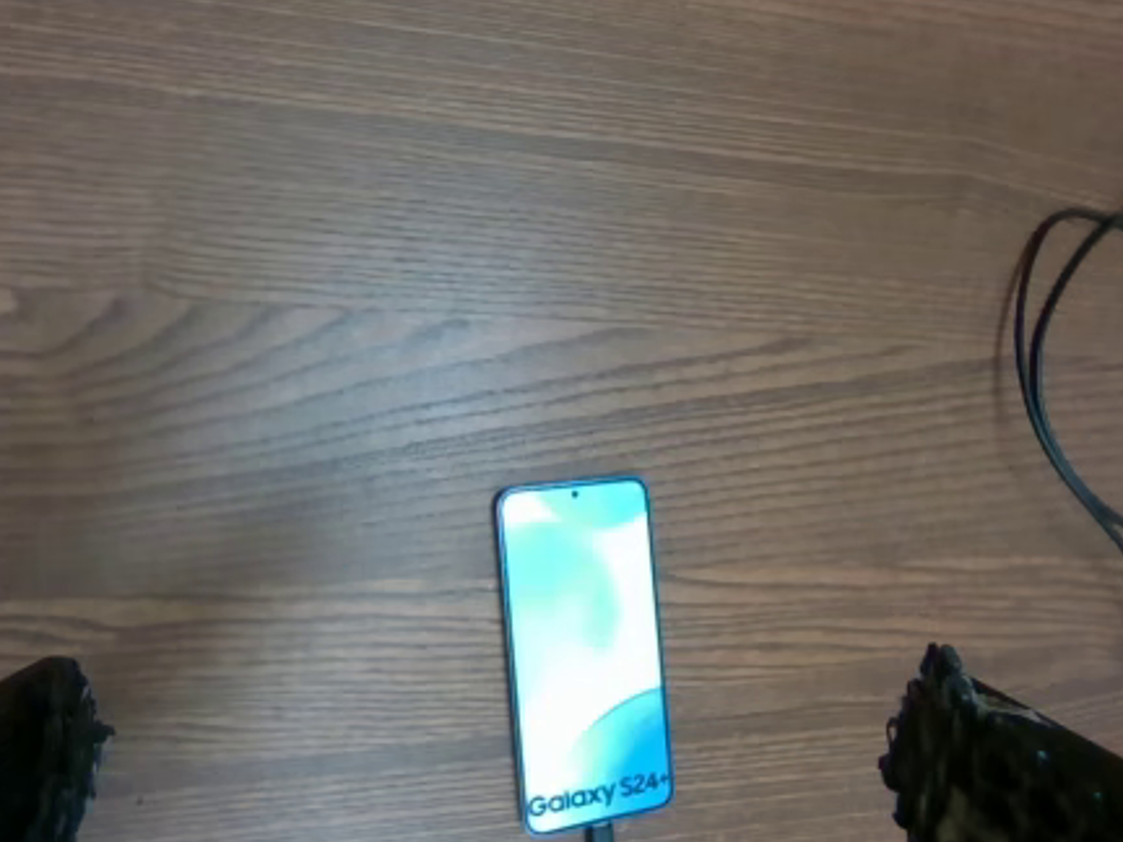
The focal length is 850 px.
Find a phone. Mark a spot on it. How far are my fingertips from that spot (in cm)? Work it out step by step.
Where the fingertips would meet: at (502, 708), depth ≈ 9.5 cm
Phone: at (575, 536), depth ≈ 39.6 cm
Forward = object depth - fingertip depth = 39.6 - 9.5 = 30.1 cm
Right of the fingertips ≈ 3.1 cm
Down from the fingertips ≈ 2.6 cm
Distance = √(forward² + right² + down²) = √(30.1² + 3.1² + 2.6²) = 30.4 cm
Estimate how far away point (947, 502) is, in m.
0.475
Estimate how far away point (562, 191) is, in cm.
41.3
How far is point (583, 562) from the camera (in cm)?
39.6
